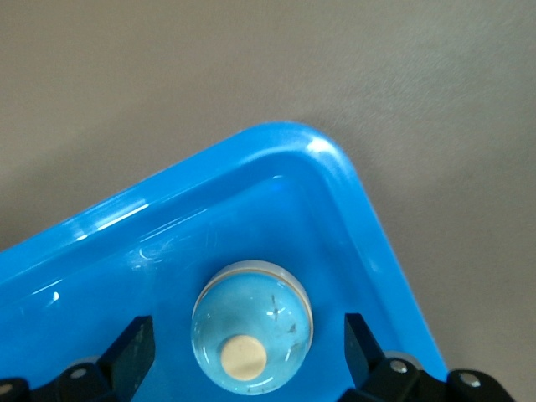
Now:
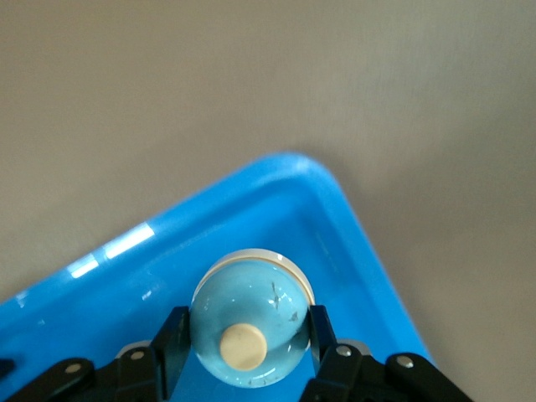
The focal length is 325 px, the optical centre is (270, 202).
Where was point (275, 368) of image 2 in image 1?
moved
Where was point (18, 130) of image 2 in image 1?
out of view
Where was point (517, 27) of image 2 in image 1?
out of view
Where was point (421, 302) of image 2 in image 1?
[447, 319]
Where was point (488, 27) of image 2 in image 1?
out of view
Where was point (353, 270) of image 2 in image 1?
[367, 274]
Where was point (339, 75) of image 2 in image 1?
[361, 35]
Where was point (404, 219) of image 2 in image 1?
[432, 215]
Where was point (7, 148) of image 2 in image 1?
out of view
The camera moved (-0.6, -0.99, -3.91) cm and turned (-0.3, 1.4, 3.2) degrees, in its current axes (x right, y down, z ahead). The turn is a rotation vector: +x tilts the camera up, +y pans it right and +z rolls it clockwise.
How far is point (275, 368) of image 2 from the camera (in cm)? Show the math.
In image 1: it moved, so can't triangulate
Depth ~ 14.0 cm
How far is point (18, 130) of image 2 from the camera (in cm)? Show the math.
In image 1: out of view, so can't triangulate
Depth ~ 22.5 cm
